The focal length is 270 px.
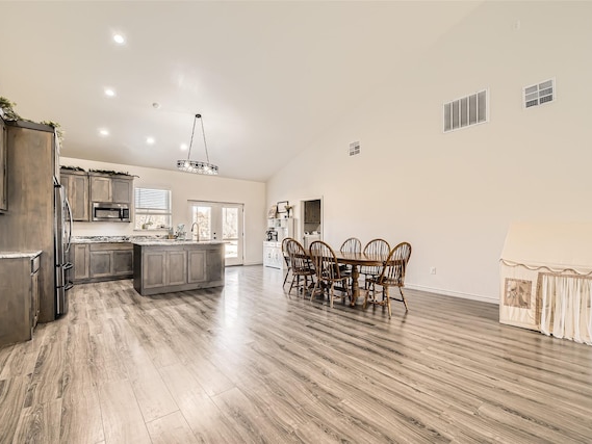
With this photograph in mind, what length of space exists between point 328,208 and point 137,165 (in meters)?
5.12

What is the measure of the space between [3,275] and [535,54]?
23.8ft

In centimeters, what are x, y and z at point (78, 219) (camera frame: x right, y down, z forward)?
(-487, -5, 597)

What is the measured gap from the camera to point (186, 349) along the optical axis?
268 cm

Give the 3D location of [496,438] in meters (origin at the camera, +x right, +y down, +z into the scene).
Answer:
(1.14, 1.23, 1.61)

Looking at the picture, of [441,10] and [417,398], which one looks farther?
[441,10]

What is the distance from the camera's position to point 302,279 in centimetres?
627

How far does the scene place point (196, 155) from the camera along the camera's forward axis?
713 cm

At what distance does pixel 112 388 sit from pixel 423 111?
6.08 metres

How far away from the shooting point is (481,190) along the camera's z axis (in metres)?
4.65

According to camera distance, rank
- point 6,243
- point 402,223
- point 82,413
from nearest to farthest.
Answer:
point 82,413, point 6,243, point 402,223

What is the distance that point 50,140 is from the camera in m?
3.42

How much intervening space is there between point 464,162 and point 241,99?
4258 mm

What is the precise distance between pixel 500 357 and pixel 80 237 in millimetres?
7791

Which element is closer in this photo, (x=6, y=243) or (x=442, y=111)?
(x=6, y=243)

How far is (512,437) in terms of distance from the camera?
1615mm

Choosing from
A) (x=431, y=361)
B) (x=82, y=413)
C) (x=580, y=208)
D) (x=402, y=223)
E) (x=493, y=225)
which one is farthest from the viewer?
(x=402, y=223)

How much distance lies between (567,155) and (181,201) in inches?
316

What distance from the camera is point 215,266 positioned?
18.0 feet

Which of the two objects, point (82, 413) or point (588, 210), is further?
point (588, 210)

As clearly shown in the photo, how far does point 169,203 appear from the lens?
757 centimetres

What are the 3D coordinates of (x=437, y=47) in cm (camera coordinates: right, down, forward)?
(258, -320, 511)

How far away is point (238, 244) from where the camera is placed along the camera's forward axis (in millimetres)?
8948
